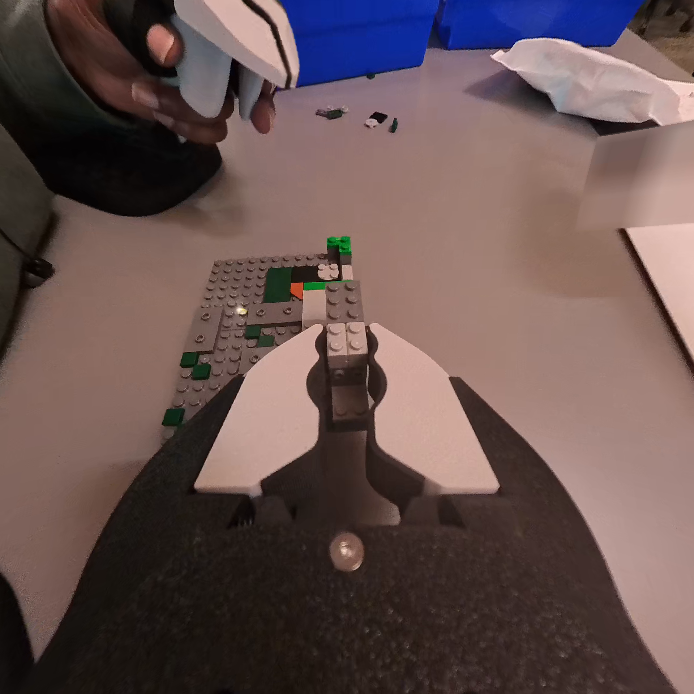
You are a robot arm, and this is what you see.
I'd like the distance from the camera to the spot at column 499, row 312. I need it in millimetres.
212 mm
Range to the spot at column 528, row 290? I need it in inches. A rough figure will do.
9 in
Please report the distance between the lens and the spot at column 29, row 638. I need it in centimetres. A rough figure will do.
13 cm
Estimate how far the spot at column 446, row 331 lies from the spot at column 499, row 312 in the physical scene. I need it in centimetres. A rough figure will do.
4 cm
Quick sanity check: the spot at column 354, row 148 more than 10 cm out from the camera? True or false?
True
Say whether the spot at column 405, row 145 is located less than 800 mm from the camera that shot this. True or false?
True
